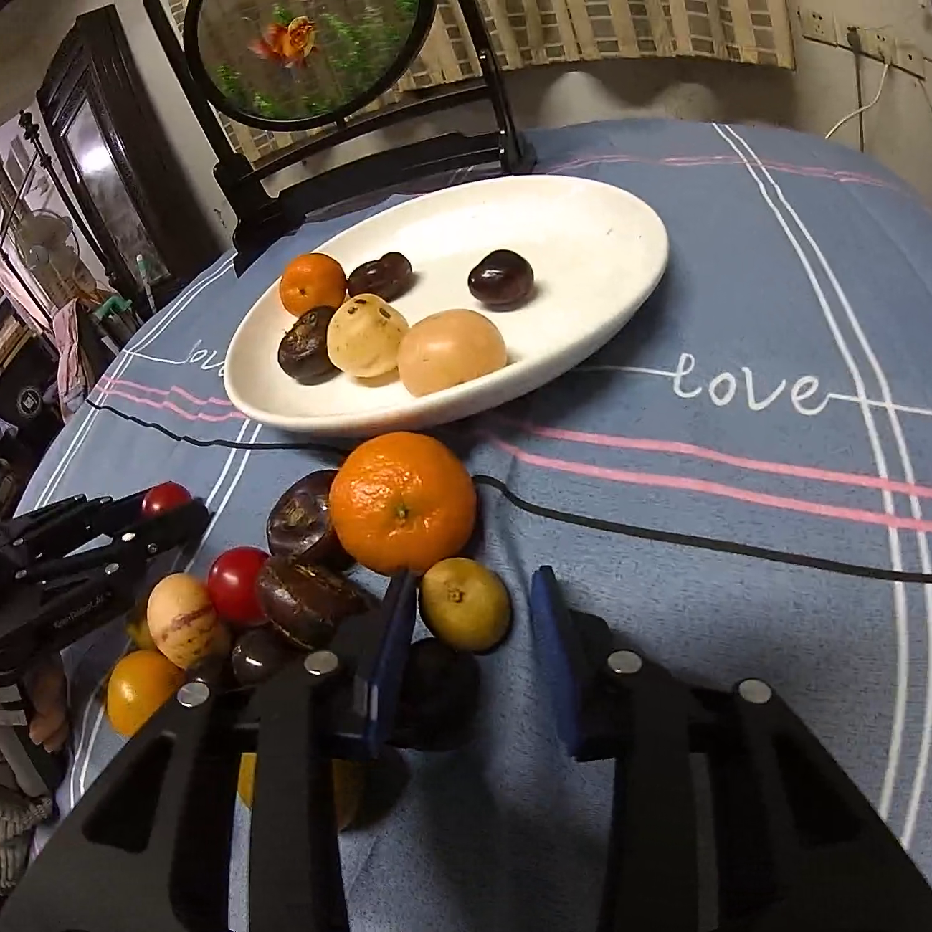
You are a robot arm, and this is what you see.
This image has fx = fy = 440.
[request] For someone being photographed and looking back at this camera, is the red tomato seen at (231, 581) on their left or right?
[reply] Right
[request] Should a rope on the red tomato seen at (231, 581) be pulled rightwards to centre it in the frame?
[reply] Yes
